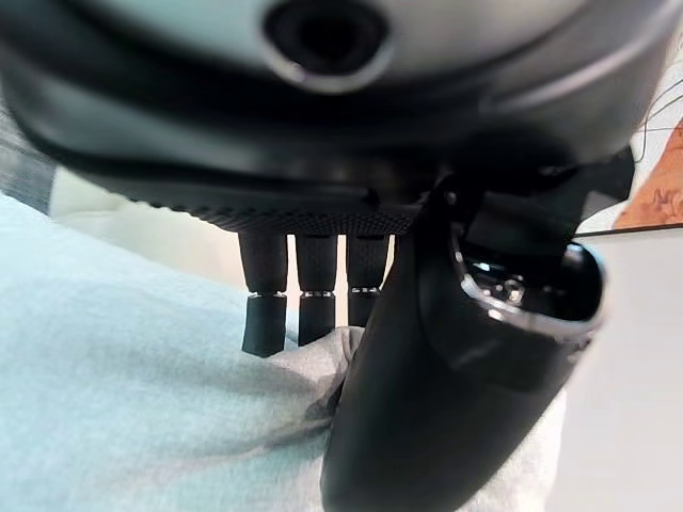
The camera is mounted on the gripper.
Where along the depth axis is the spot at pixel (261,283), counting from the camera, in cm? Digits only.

13.0

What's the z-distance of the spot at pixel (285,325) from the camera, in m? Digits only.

0.143

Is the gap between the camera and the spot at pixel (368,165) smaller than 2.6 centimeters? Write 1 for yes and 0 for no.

0

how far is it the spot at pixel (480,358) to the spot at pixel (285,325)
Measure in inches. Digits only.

3.7

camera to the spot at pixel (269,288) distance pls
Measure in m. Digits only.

0.134

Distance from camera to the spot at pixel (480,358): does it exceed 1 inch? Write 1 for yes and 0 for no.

1

